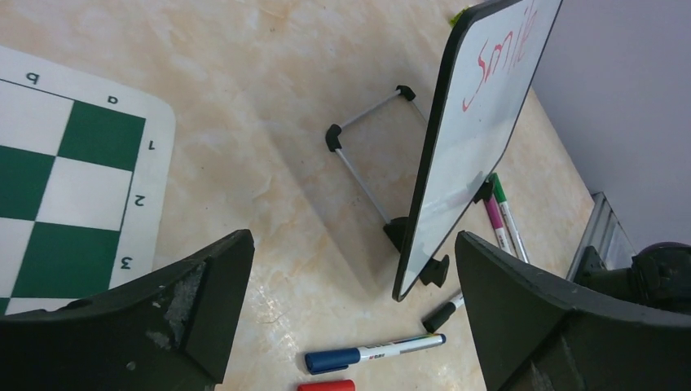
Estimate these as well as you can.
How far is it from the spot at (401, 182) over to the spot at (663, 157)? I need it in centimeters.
Around 62.5 centimeters.
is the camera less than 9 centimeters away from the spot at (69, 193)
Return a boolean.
False
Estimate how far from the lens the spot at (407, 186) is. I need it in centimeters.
Around 36.4 centimeters.
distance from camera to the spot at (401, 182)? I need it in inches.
Around 14.1 inches.
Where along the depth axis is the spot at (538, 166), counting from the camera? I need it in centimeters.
Around 58.9 centimeters.
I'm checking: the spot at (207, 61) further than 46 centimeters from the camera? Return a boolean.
False
